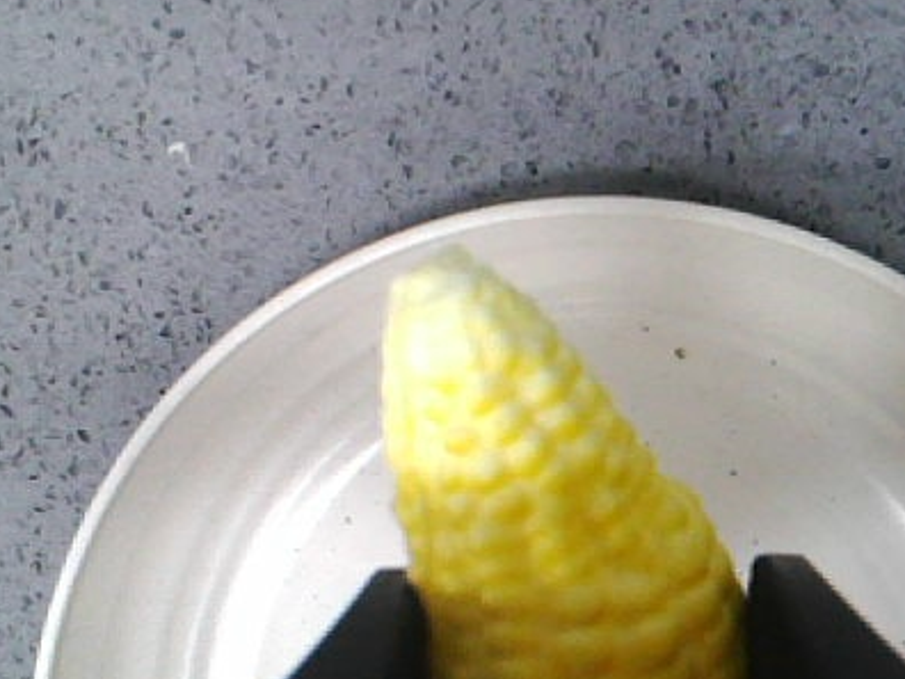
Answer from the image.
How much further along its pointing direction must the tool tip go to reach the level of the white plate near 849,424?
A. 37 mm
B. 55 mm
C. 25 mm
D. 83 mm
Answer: D.
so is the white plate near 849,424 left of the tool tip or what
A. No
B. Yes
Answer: A.
